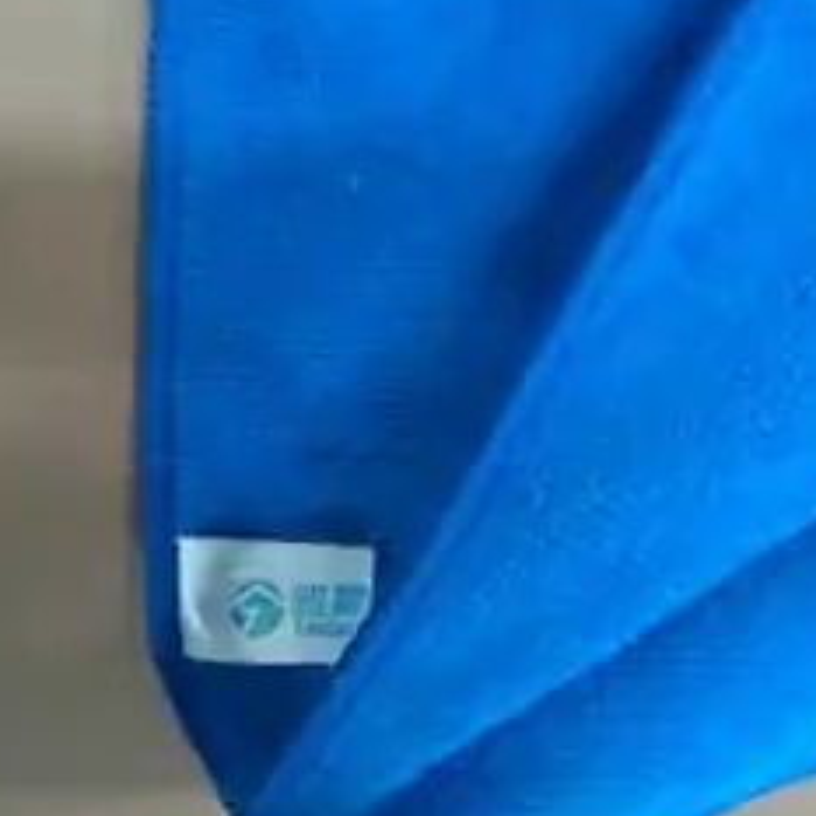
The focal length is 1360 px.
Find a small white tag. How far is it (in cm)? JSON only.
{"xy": [274, 604], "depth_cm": 23.5}
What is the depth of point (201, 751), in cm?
23.8
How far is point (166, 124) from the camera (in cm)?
20.5
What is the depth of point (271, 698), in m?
0.238
